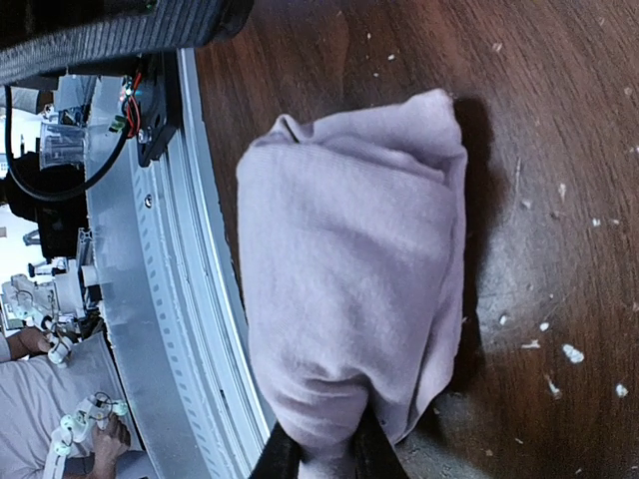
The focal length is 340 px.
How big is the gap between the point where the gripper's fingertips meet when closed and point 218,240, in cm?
10.2

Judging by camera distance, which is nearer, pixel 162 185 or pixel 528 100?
pixel 528 100

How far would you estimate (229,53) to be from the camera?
0.14 metres

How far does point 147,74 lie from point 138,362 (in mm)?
326

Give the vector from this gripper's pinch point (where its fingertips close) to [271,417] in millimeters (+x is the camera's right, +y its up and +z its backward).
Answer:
(-27, -32, -55)

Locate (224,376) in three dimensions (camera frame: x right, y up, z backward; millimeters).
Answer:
(-56, -79, -175)

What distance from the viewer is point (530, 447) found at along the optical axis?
6.4 cm

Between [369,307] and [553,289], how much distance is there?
41 mm

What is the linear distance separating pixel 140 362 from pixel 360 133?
389 mm

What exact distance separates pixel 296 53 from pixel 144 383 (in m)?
0.41

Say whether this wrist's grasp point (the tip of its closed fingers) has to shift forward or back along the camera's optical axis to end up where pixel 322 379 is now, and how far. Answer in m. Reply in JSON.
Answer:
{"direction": "back", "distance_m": 0.019}

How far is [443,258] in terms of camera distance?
0.07 meters

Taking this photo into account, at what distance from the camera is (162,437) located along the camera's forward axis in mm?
350

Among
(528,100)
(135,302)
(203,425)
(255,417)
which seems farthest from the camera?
(135,302)

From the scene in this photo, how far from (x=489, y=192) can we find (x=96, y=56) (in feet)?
0.32

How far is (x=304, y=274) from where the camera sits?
0.251 feet

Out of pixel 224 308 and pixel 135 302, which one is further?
pixel 135 302

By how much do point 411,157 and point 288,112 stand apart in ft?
0.19

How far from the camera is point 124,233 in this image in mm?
313

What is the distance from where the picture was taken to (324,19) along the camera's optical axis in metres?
0.10

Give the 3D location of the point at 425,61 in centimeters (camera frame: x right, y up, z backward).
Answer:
(2.6, 4.5, -7.6)

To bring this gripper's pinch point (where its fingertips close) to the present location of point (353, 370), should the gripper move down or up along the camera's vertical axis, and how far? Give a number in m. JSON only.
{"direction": "up", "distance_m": 0.024}

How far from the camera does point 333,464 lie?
0.07 m

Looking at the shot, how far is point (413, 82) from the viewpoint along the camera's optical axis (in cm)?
7.9

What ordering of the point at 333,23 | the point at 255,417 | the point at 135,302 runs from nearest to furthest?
the point at 333,23 < the point at 255,417 < the point at 135,302

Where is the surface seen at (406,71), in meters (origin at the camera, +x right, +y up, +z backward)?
(0.022, 0.044, -0.080)

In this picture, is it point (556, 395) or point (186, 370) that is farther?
point (186, 370)
